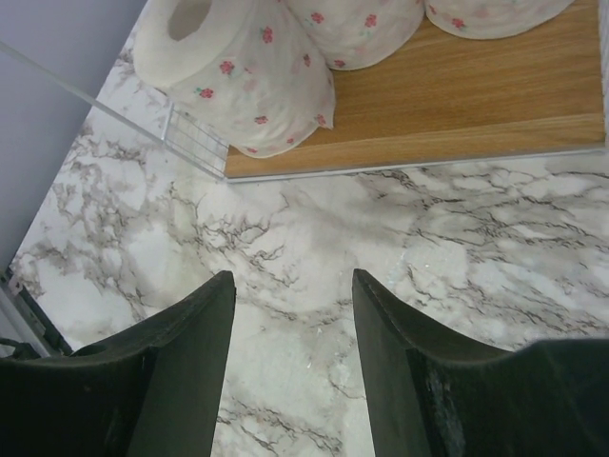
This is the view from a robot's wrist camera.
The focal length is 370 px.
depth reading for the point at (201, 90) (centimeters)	24.5
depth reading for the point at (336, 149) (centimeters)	30.2
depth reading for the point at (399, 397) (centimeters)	7.3
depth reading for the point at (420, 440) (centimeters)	6.7
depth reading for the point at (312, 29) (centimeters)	27.7
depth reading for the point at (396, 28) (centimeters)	28.0
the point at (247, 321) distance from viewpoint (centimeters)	31.6
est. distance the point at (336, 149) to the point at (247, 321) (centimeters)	16.0
